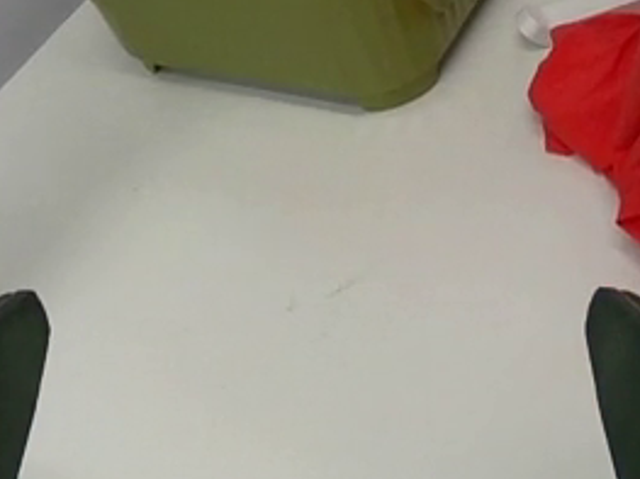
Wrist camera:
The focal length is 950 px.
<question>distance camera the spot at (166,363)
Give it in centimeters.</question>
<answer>67.6 centimeters</answer>
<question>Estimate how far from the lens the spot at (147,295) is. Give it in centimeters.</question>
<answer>72.6 centimeters</answer>
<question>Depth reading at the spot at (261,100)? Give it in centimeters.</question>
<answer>83.7 centimeters</answer>
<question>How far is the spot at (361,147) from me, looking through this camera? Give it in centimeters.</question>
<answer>75.9 centimeters</answer>
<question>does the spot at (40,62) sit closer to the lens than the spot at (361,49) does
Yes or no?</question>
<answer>no</answer>
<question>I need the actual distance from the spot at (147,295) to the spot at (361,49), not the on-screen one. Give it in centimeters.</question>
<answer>24.8 centimeters</answer>
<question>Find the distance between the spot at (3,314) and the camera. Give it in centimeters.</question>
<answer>13.3 centimeters</answer>
